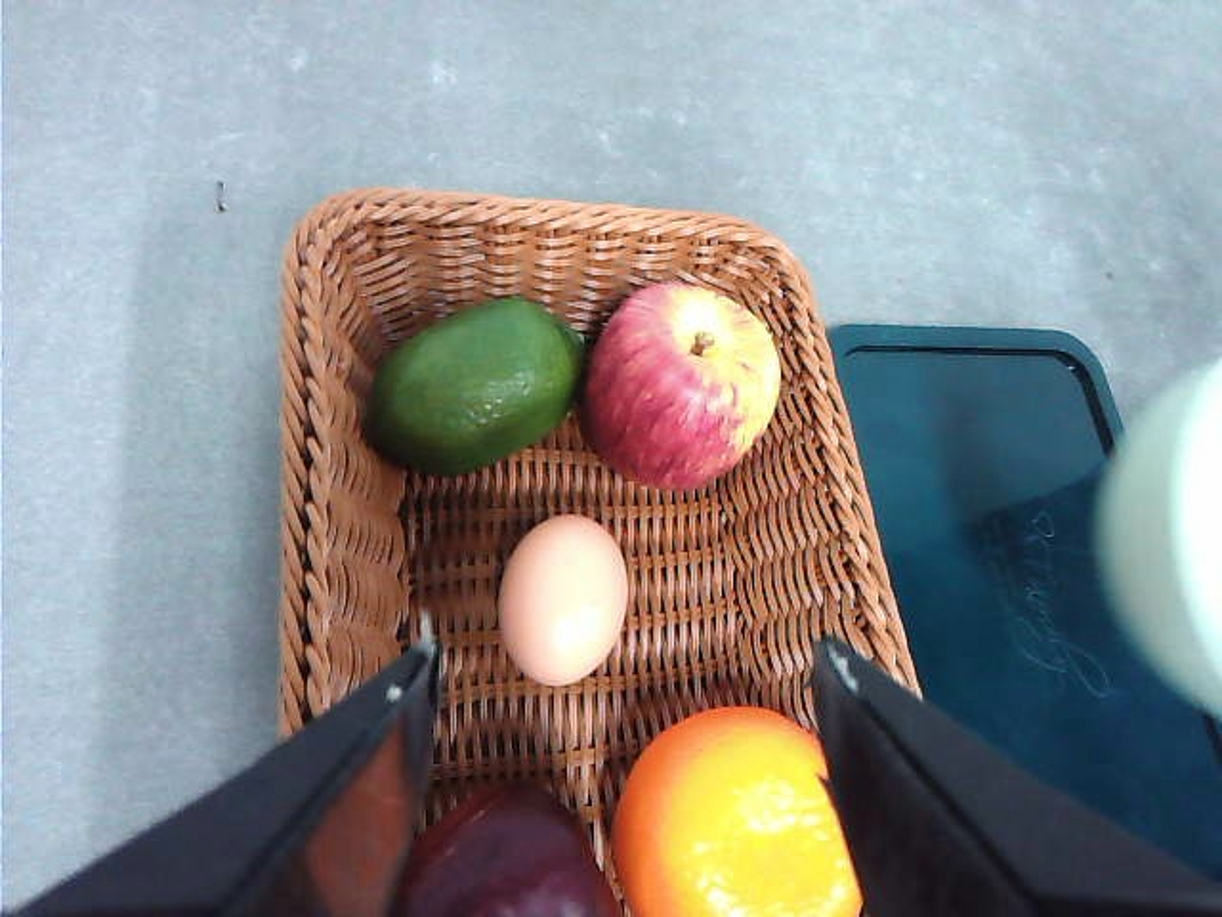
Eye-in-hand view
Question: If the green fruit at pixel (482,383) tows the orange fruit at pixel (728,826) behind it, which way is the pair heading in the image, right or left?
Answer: left

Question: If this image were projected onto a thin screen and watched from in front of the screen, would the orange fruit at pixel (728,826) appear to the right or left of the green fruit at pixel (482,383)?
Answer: right

